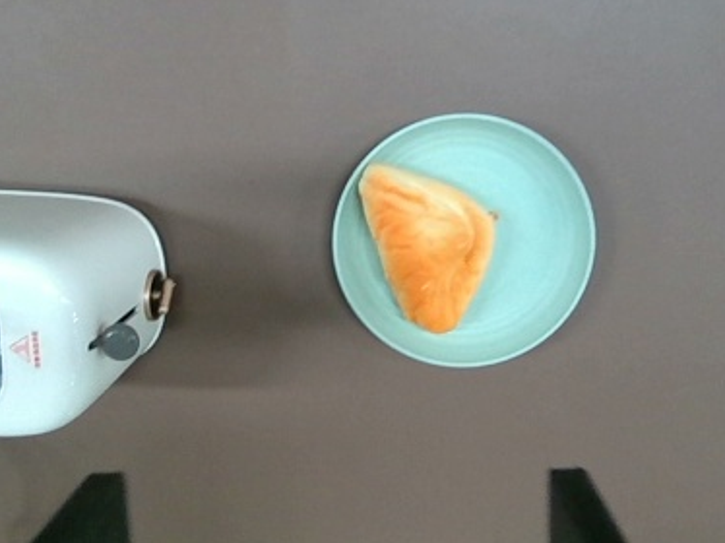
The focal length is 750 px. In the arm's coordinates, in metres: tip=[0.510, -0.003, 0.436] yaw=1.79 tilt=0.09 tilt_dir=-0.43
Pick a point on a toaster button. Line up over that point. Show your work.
Toaster button: at (119, 340)
Going straight down, the gripper lands at: (410, 172)
Error right in the image ≈ -0.184 m
Error up in the image ≈ -0.089 m
Image right, in the arm's axes = (cos(yaw), sin(yaw)) = (cos(1.79), sin(1.79)) = (-0.217, 0.976)
Image up, in the arm's axes = (-sin(yaw), cos(yaw)) = (-0.976, -0.217)
Move = error right × image right + error up × image up = -0.184 × (-0.217, 0.976) + (-0.089) × (-0.976, -0.217) = (0.127, -0.160) m
Goal = tip + move = (0.510, -0.003) + (0.127, -0.160) = (0.637, -0.163) m
Length of the move = √(0.127² + (-0.160)²) = 0.204 m
Already lined up (within 0.02 m)? 0.204 ≥ 0.02, so no
